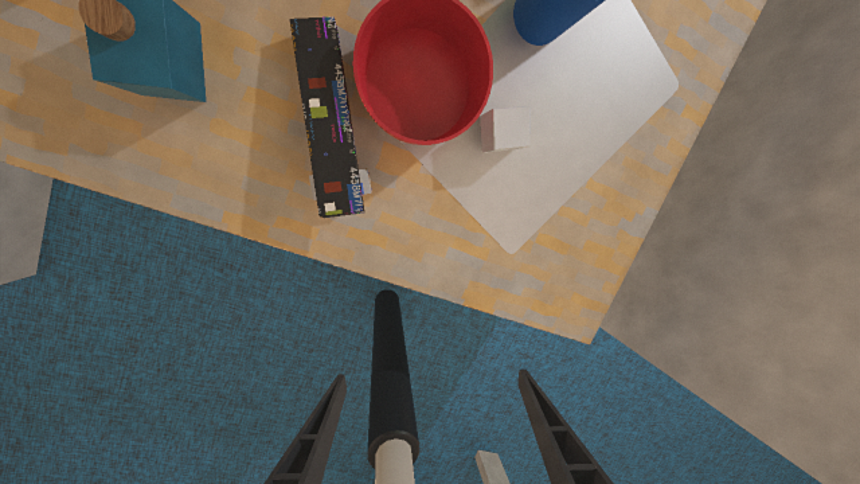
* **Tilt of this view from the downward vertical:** 16 deg
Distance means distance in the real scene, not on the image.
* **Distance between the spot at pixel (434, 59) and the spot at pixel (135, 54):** 32.3 cm
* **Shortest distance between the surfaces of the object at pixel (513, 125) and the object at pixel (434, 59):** 1.5 cm
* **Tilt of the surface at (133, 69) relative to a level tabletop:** 0 deg
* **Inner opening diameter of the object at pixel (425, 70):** 15.3 cm
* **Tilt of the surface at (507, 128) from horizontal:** 0 deg
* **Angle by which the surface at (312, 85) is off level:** 13 deg
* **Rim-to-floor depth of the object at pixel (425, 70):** 6.8 cm
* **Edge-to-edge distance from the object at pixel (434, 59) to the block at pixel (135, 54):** 18.3 cm
